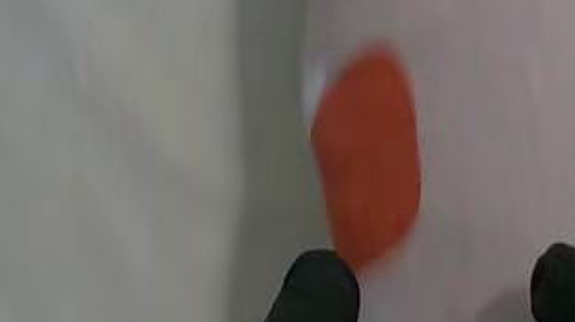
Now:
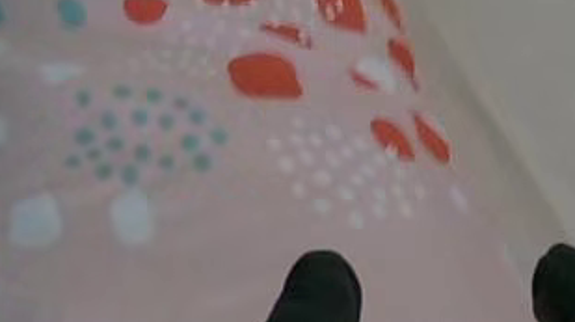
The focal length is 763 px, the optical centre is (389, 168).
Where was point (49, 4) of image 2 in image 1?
out of view
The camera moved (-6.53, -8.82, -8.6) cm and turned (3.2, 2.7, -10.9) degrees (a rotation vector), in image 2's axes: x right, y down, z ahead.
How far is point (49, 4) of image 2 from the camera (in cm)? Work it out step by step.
In image 1: out of view, so can't triangulate
Depth ≈ 33.7 cm
